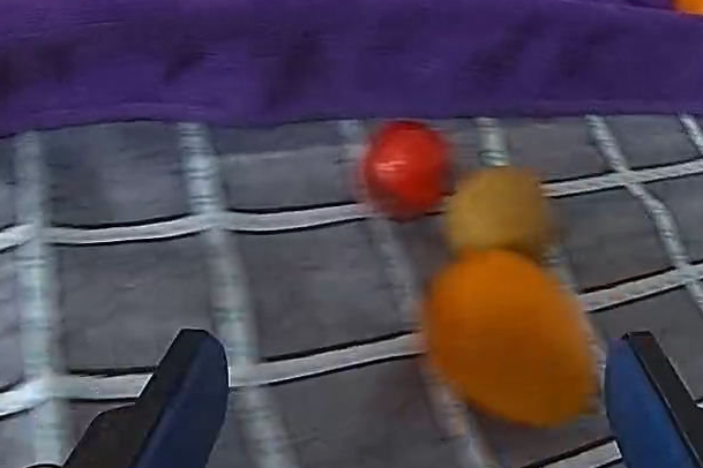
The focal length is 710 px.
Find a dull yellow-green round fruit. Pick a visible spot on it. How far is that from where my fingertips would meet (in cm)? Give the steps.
Where the fingertips would meet: pixel (417, 346), depth ~ 13.1 cm
Dull yellow-green round fruit: pixel (498, 211), depth ~ 16.4 cm
Ahead = object depth - fingertip depth = 16.4 - 13.1 = 3.3 cm
Right of the fingertips ~ 1.9 cm
Down from the fingertips ~ -2.3 cm
Distance = sqrt(ahead**2 + right**2 + down**2) = sqrt(3.3**2 + 1.9**2 + (-2.3)**2) = 4.4 cm
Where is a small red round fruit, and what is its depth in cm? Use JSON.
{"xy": [405, 168], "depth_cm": 16.9}
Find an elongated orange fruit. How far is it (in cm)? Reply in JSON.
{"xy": [509, 338], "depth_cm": 13.9}
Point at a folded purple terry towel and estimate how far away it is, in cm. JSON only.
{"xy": [339, 7], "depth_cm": 17.1}
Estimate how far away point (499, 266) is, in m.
0.148
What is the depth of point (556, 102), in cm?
21.8
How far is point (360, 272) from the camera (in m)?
0.165
